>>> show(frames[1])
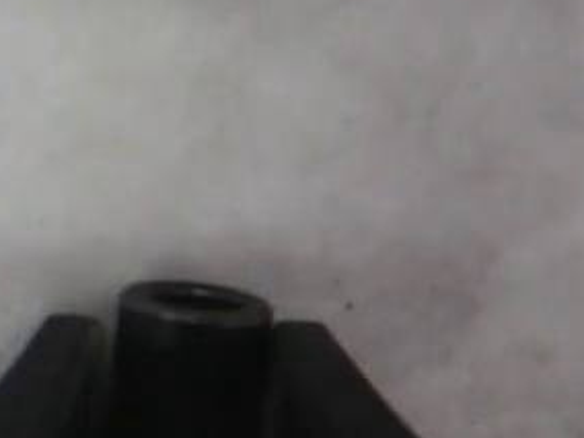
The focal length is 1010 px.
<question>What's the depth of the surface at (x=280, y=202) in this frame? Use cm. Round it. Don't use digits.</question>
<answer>twelve centimetres</answer>
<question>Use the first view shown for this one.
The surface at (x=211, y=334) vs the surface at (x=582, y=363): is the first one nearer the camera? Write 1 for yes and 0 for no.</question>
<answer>1</answer>
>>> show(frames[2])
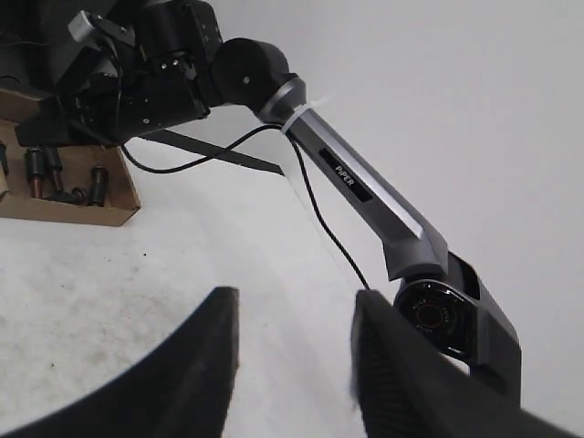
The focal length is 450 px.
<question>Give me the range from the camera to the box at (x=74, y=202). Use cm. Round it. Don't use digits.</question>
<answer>fifty-three centimetres</answer>
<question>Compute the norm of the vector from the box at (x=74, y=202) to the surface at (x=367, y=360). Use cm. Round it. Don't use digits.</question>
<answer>fifty-one centimetres</answer>
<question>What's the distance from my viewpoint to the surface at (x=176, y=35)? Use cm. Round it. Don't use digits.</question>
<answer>forty-two centimetres</answer>
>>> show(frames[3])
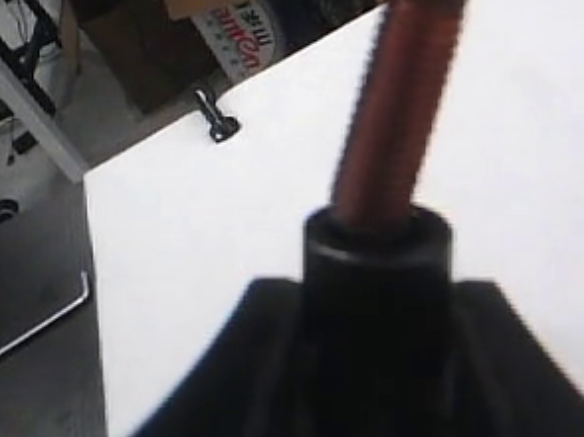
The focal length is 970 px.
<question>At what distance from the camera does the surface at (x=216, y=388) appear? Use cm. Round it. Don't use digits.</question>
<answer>nine centimetres</answer>
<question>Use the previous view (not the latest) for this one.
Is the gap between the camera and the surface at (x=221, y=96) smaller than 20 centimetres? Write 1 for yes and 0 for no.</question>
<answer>0</answer>
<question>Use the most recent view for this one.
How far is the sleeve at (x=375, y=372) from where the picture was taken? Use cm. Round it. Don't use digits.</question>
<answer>eleven centimetres</answer>
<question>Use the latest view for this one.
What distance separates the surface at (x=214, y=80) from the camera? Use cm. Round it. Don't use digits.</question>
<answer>two hundred twenty-six centimetres</answer>
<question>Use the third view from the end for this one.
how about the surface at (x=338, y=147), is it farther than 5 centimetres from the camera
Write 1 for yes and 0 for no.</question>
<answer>1</answer>
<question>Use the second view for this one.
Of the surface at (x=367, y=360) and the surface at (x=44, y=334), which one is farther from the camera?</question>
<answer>the surface at (x=44, y=334)</answer>
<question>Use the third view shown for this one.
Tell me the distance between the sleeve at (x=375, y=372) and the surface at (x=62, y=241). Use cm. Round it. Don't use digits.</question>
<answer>sixty-three centimetres</answer>
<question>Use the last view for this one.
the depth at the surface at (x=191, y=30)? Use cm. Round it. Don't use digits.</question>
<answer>two hundred eighteen centimetres</answer>
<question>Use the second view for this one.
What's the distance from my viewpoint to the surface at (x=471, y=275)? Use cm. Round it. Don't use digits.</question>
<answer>forty centimetres</answer>
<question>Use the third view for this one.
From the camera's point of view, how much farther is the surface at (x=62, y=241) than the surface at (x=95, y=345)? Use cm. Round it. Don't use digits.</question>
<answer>ten centimetres</answer>
